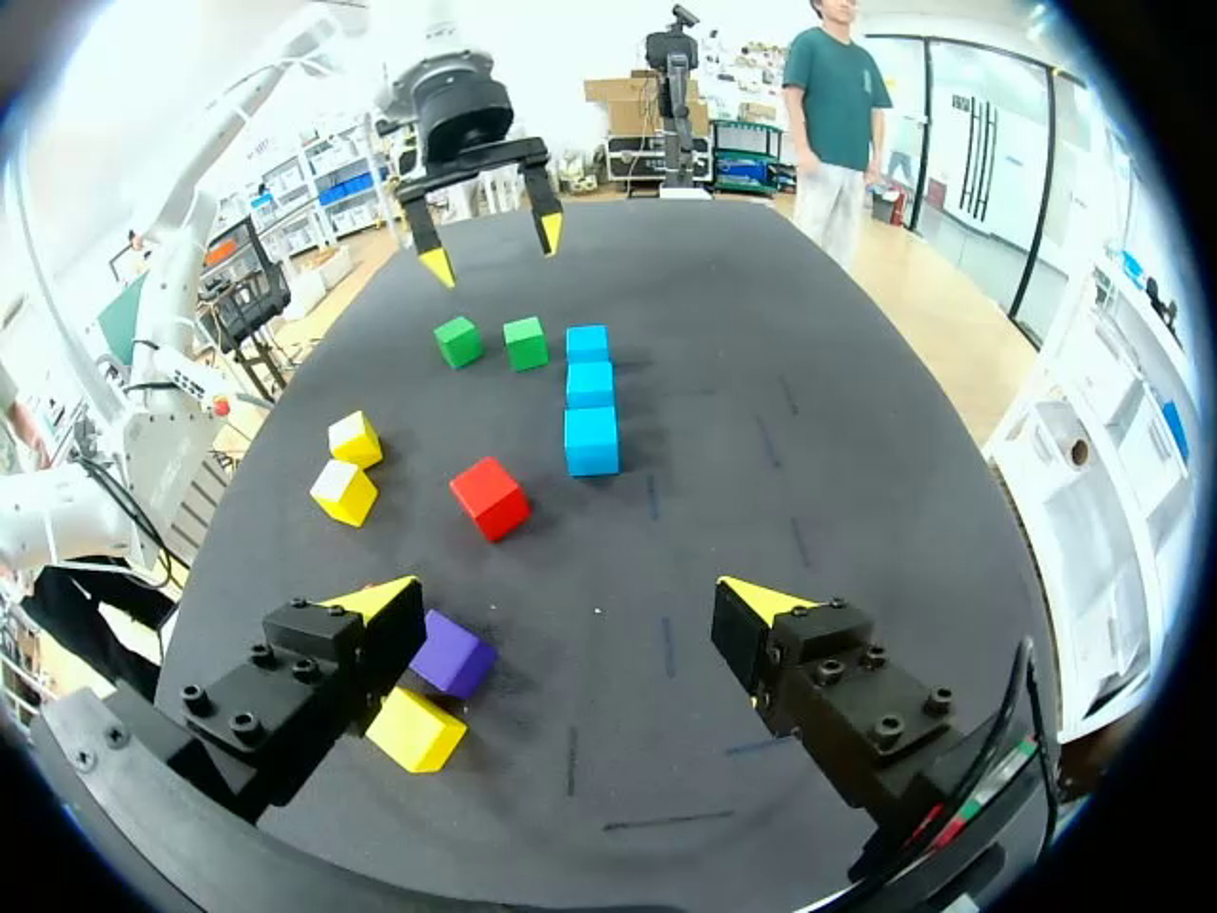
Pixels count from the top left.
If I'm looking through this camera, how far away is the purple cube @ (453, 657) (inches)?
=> 5.9
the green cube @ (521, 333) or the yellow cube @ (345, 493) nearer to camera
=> yellow cube
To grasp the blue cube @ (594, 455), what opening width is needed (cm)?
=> 2.9
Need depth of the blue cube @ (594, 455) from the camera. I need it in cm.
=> 23.3
